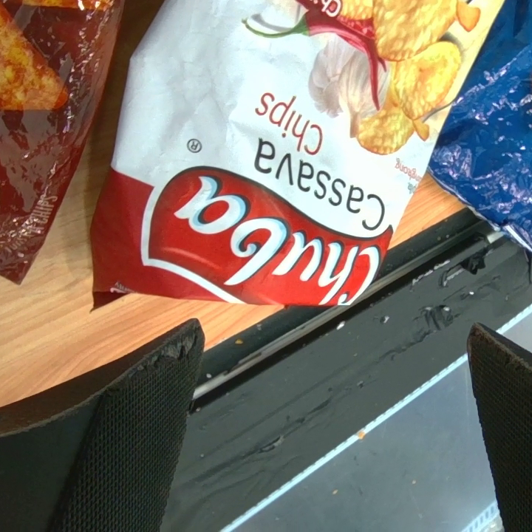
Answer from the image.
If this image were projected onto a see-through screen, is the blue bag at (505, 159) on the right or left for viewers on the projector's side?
right
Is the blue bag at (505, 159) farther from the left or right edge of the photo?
left
